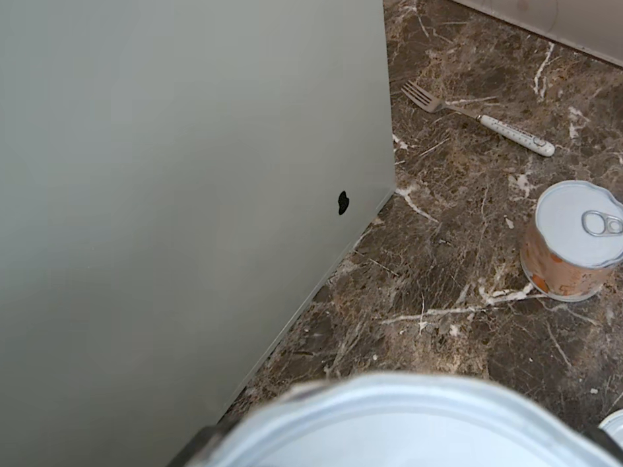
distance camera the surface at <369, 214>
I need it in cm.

About 41.2 centimeters.

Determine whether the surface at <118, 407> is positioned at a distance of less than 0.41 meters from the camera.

Yes.

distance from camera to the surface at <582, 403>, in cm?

About 30.8 centimeters.

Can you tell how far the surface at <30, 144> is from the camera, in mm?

About 170 millimeters.

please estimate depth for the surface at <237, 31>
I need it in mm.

About 207 millimeters.

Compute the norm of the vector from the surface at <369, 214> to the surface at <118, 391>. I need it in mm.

About 233 millimeters.

